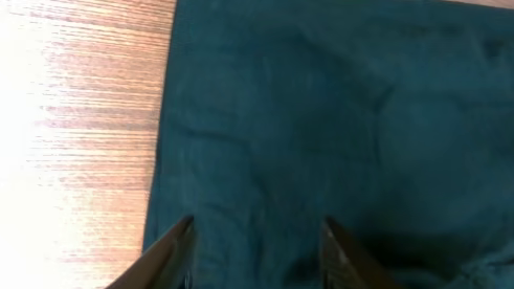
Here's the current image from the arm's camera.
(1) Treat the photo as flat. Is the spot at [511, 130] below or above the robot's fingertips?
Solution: above
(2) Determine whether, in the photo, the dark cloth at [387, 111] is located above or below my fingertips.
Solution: above
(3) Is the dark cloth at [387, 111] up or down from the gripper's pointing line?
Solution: down
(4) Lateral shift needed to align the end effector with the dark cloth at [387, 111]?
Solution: 0.114 metres to the right
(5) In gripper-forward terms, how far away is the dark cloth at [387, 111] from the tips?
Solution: 0.204 metres
